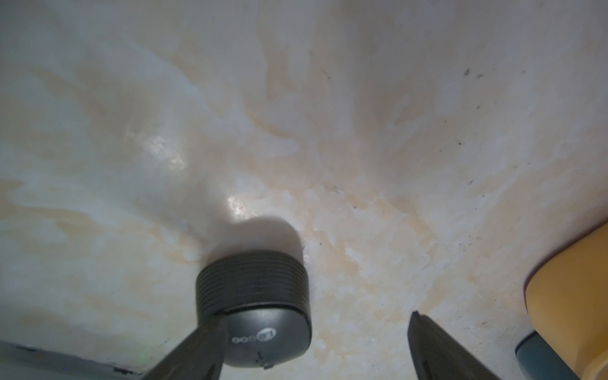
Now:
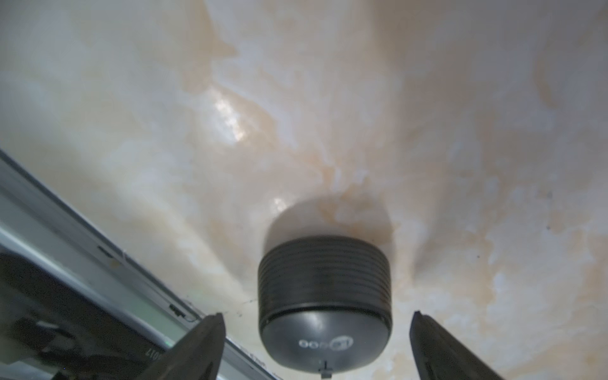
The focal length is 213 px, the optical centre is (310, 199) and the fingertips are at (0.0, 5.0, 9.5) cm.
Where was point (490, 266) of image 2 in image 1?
[335, 246]
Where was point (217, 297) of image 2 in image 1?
[132, 350]
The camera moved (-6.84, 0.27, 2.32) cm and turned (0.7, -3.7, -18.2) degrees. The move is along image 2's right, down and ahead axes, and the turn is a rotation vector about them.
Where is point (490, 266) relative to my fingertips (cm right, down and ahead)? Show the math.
In image 1: (335, 246)
Lens distortion: small
Without the rotation = (335, 246) rotated by (-0.7, 3.7, 18.2) degrees = (332, 257)
Parallax in x = 332 - 490 = -158 px
Pixels from centre = 332 - 310 = 22 px
Depth = (focal length * move right - pixels from centre * move ahead) / parallax = (213 * (-6.84) - 22 * 2.32) / (-158) = (-1456.92 - 51.04) / (-158) = -1507.96 / (-158) = 9.5 cm
Right of the camera ≈ 8.0 cm
Down from the camera ≈ 2.8 cm
Offset = (right, down, depth) - fingertips = (8.0, 2.8, 9.5) - (0.0, 5.0, 9.5) = (8.0, -2.2, 0.0) cm
Is that point where the fingertips would close? no
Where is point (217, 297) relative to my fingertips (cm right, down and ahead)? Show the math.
In image 1: (132, 350)
Lens distortion: small
Without the rotation = (132, 350) rotated by (-0.7, 3.7, 18.2) degrees = (117, 287)
Parallax in x = 117 - 217 = -100 px
Pixels from centre = 117 - 310 = -193 px
Depth = (focal length * move right - pixels from centre * move ahead) / parallax = (213 * (-6.84) - (-193) * 2.32) / (-100) = (-1456.92 - (-447.76)) / (-100) = -1009.16 / (-100) = 10.1 cm
Right of the camera ≈ -4.4 cm
Down from the camera ≈ 4.4 cm
Offset = (right, down, depth) - fingertips = (-4.4, 4.4, 10.1) - (0.0, 5.0, 9.5) = (-4.4, -0.6, 0.6) cm
Is that point where the fingertips would close? maybe
